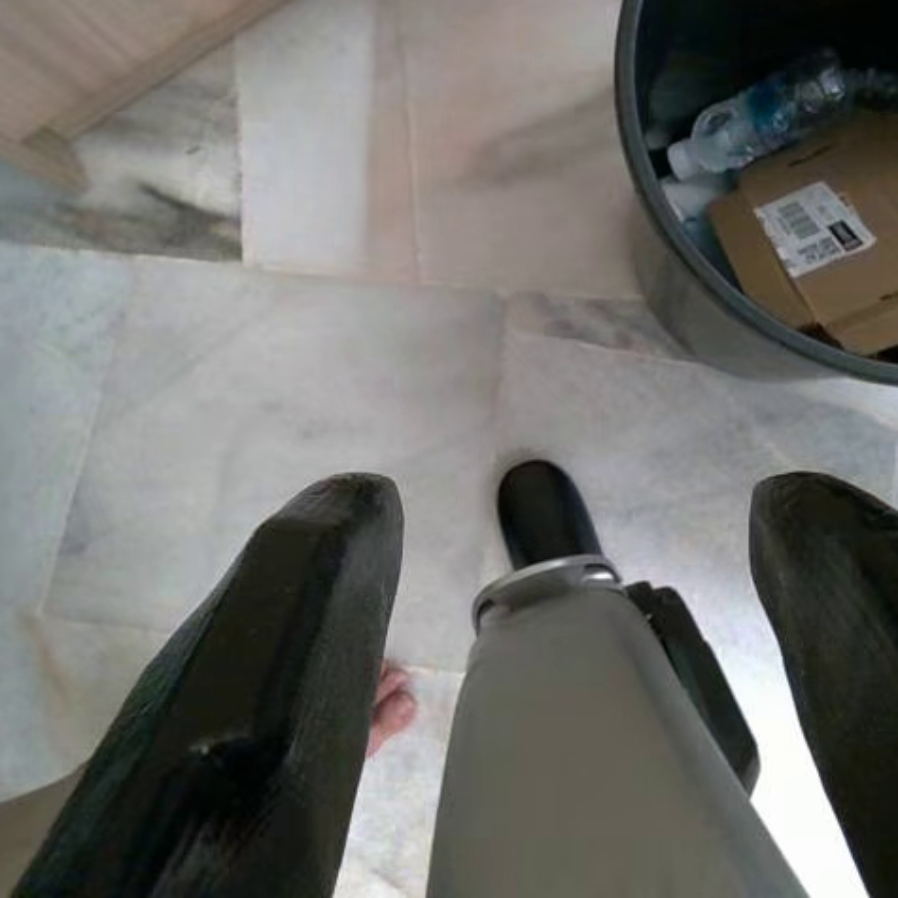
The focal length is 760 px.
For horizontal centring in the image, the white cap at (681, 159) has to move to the left.
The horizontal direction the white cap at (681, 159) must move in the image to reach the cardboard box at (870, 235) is right.
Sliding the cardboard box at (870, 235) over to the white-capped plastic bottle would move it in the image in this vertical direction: up.
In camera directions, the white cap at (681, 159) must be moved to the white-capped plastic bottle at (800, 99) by 7.0 centimeters right, 1.6 centimeters up and 7.4 centimeters back.
